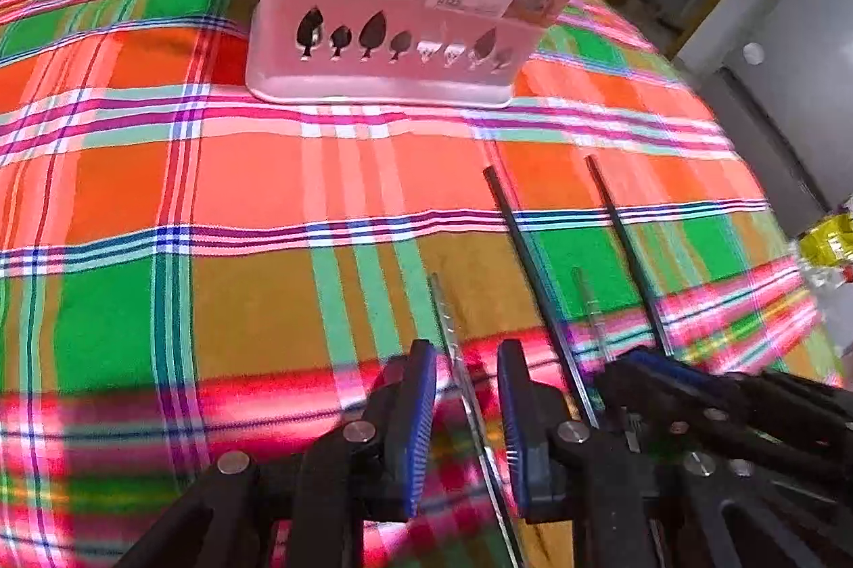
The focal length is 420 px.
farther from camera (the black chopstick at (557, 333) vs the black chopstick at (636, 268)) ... The black chopstick at (636, 268).
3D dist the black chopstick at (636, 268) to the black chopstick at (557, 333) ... 6.5 centimetres.
